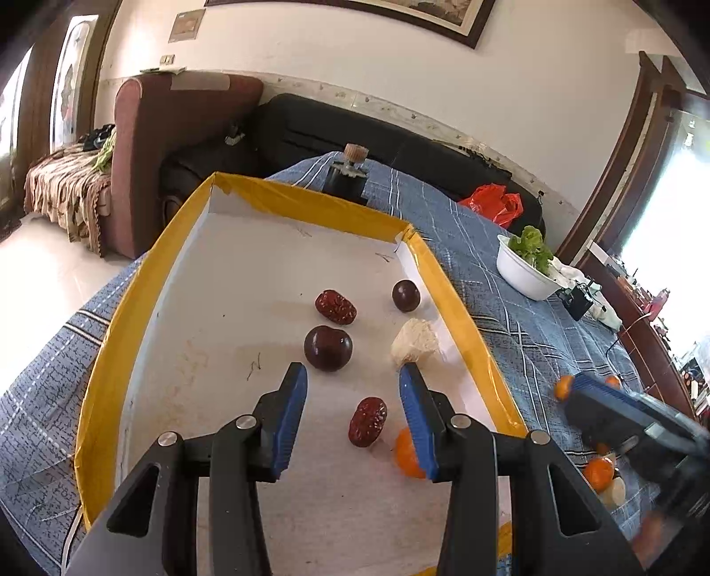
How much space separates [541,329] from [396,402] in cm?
28.6

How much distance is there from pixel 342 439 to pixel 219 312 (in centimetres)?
11.4

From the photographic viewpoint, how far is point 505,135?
1.297 m

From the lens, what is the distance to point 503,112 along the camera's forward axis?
3.964 ft

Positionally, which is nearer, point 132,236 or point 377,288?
point 377,288

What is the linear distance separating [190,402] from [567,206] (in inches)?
86.60

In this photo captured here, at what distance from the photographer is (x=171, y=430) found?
10.3 centimetres

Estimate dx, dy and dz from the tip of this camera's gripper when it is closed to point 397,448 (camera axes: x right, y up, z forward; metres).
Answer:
(0.025, -0.050, 0.005)

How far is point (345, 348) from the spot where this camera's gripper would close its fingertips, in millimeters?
34

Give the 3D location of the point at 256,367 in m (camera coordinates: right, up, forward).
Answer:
(-0.058, -0.042, 0.152)

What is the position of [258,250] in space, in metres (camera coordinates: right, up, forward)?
(-0.084, 0.042, 0.229)

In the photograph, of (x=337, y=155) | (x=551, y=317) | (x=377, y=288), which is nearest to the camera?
(x=377, y=288)

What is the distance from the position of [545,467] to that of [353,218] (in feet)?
0.931

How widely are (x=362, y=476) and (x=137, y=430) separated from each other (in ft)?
0.402

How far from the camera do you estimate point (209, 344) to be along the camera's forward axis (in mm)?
149

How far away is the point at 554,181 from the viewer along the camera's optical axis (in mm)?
1377

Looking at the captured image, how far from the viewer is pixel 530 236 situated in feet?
1.225

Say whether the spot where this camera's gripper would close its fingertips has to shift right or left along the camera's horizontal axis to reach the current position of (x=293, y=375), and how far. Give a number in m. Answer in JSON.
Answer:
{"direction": "left", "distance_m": 0.025}

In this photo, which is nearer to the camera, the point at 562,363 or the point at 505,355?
the point at 505,355

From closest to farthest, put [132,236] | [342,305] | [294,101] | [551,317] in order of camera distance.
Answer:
[342,305]
[551,317]
[132,236]
[294,101]

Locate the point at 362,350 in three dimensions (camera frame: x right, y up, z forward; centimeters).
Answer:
(0.6, -3.8, 19.4)

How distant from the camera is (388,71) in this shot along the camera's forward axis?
3.930 ft

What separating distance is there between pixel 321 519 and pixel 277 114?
169.0cm

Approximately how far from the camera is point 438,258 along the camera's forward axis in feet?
1.154

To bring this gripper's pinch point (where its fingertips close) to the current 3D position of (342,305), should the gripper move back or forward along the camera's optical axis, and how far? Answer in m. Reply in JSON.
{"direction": "forward", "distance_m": 0.066}

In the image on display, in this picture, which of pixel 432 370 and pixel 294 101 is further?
pixel 294 101

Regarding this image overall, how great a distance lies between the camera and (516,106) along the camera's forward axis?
1154 mm
